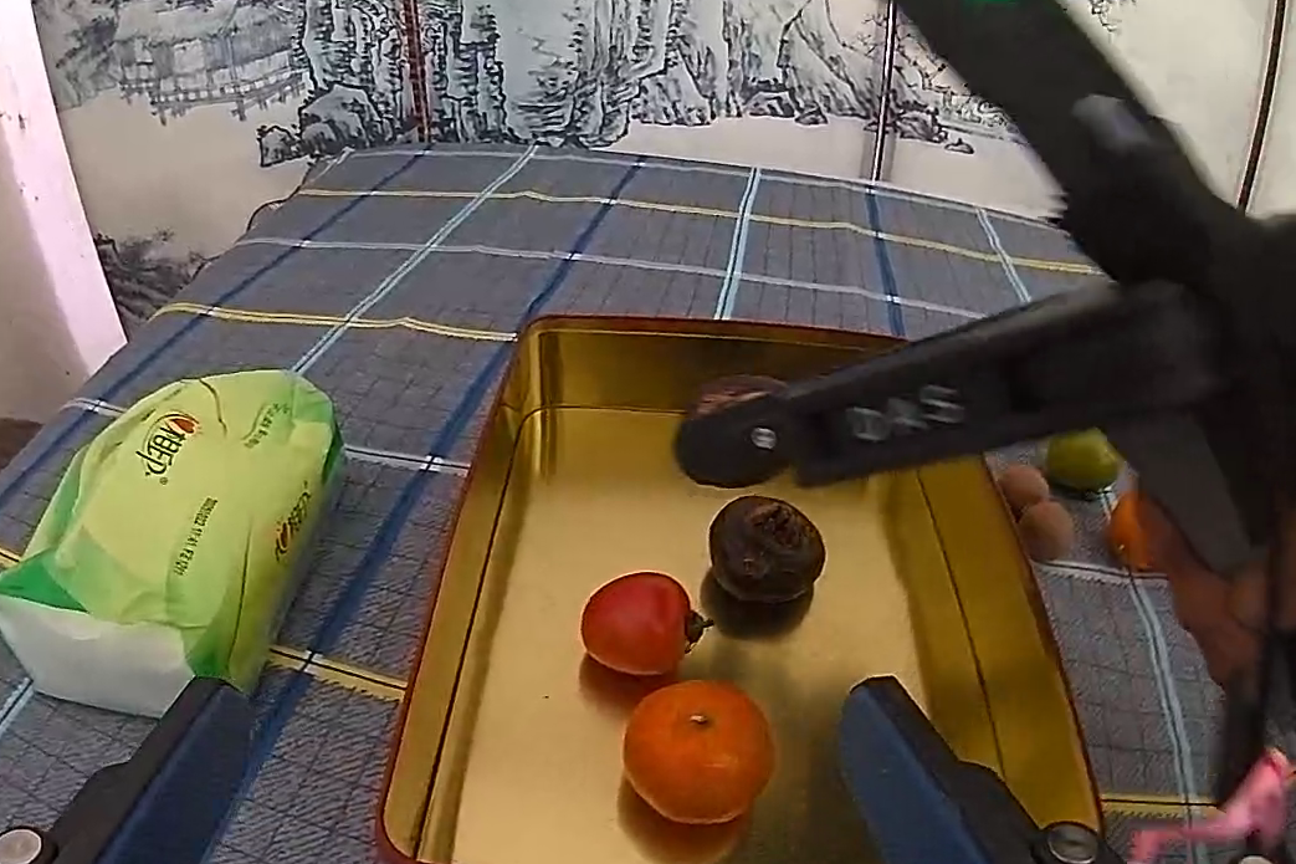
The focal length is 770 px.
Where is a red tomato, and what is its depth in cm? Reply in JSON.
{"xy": [644, 622], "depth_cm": 22.2}
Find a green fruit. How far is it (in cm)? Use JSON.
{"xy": [1085, 464], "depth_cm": 27.7}
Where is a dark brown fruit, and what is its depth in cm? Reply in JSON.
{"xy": [768, 555], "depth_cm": 24.6}
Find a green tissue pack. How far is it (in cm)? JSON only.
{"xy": [167, 555], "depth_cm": 21.0}
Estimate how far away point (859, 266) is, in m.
0.47
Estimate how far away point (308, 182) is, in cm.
67.9
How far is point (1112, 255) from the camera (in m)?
0.10
